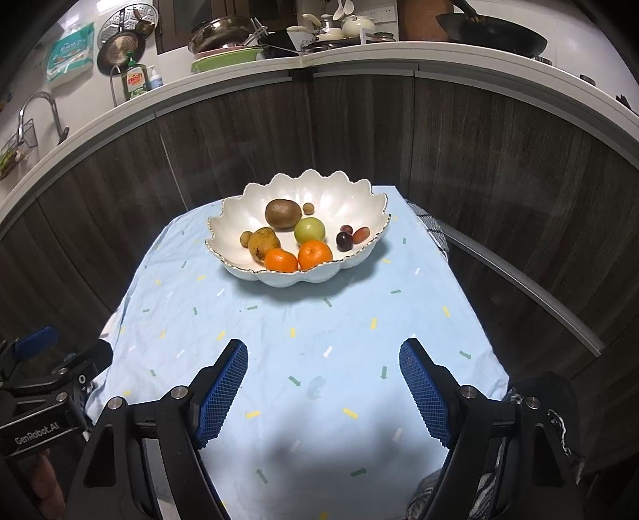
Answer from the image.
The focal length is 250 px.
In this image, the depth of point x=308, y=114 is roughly 649 mm.
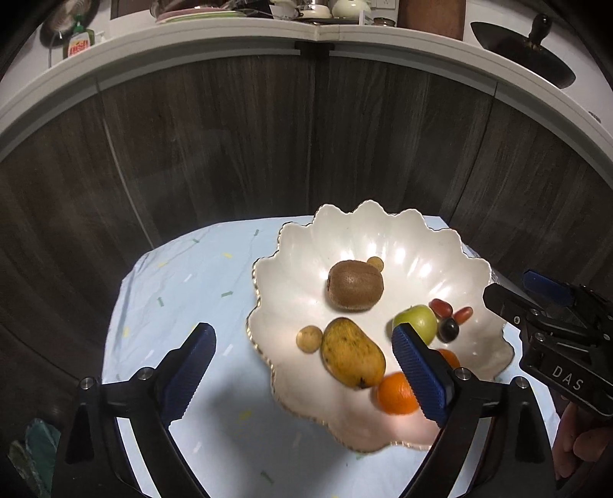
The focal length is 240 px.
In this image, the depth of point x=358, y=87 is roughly 374 mm.
